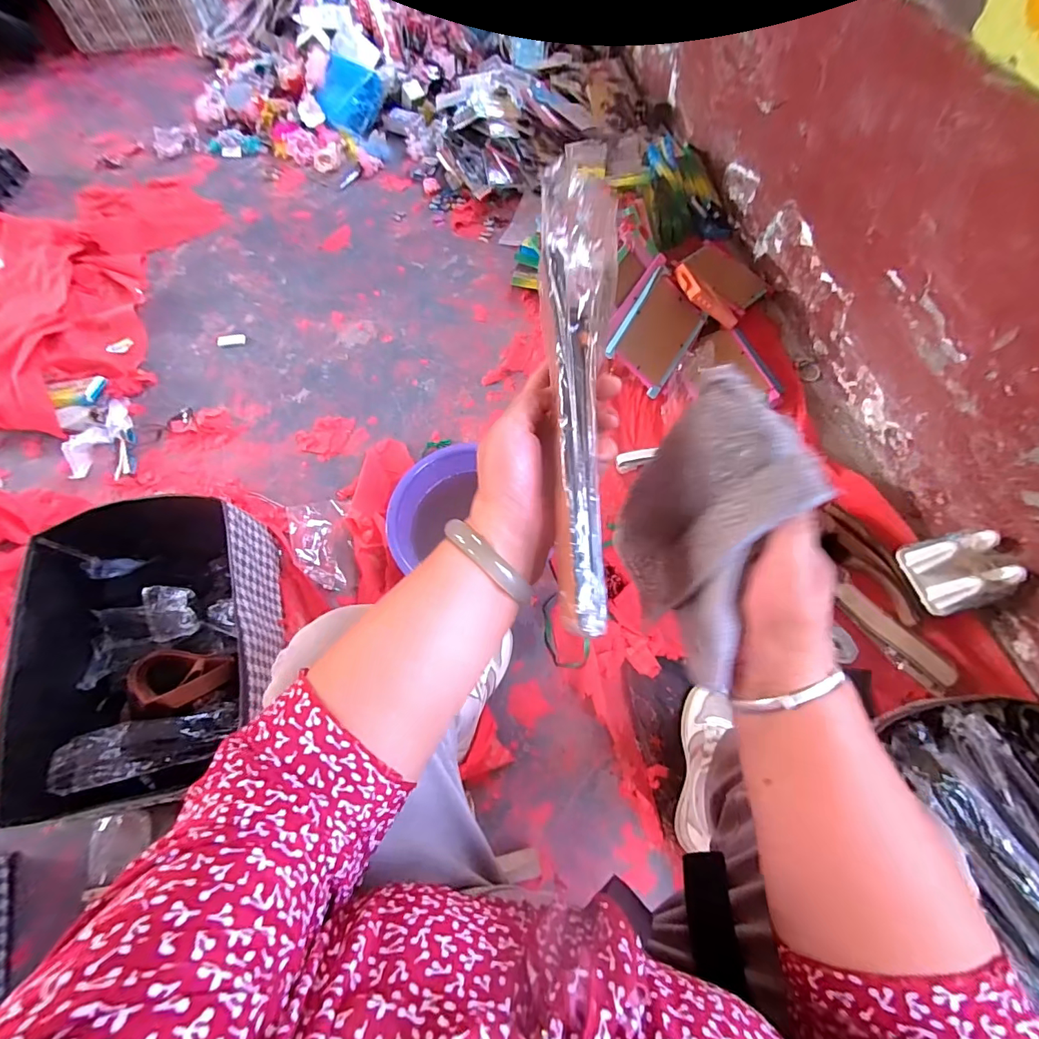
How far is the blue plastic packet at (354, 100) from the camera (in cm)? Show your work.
Endpoints: (362, 64), (338, 130)
True span ≈ 20.8 cm
Span in pixels = √((362 − 338)² + (130 − 64)²) = 70 px
Focal length ≈ 460 px
Depth = focal length × true span / span in pixels = 460 × 20.8 / 70 = 136.7 cm
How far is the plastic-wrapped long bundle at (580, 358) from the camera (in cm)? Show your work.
Endpoints: (580, 143), (577, 635)
True span ≈ 30.3 cm
Span in pixels = √((580 − 577)² + (635 − 143)²) = 492 px
Depth = focal length × true span / span in pixels = 460 × 30.3 / 492 = 28.3 cm
